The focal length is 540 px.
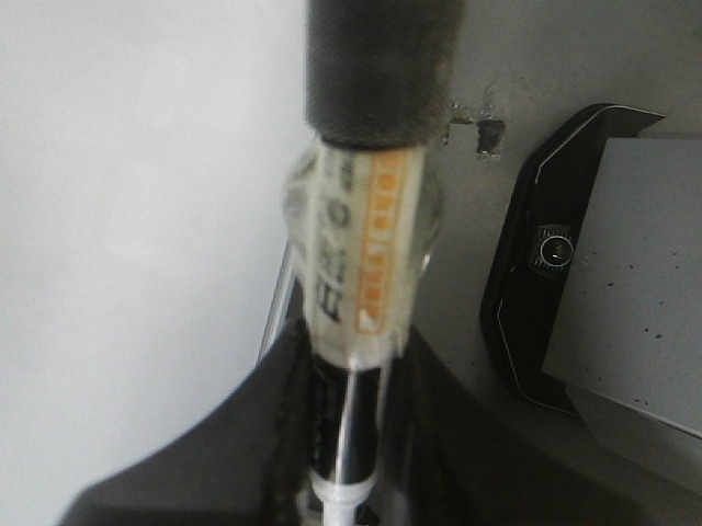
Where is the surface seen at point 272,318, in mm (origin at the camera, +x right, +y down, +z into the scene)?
(-59, 59, 397)

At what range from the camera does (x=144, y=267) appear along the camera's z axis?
0.307 meters

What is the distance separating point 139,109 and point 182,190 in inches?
2.03

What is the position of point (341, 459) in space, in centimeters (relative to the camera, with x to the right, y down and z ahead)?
(-0.2, 4.3, 10.4)

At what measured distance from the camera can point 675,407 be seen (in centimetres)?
55.8

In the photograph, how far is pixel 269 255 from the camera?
38.0 centimetres

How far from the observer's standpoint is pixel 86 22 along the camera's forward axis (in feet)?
0.832

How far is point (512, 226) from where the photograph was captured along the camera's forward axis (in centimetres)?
97.4

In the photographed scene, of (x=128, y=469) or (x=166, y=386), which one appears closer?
(x=128, y=469)

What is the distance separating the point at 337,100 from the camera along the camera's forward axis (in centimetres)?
7.3

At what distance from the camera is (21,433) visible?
0.278m

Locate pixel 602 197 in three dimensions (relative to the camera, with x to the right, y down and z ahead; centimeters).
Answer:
(36.2, -5.9, 78.2)

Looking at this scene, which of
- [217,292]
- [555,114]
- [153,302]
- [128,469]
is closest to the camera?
[128,469]

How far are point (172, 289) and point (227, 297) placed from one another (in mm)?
43

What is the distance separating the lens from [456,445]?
75 mm

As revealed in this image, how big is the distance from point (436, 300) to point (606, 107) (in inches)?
17.53

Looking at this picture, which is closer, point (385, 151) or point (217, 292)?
point (385, 151)

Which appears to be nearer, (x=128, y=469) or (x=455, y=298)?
(x=128, y=469)

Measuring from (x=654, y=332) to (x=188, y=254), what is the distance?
21.04 inches

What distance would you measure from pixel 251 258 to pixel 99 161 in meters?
0.123

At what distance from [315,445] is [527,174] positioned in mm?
932

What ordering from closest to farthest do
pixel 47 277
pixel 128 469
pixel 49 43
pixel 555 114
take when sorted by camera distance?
pixel 128 469, pixel 49 43, pixel 47 277, pixel 555 114

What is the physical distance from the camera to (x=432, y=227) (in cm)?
8.9
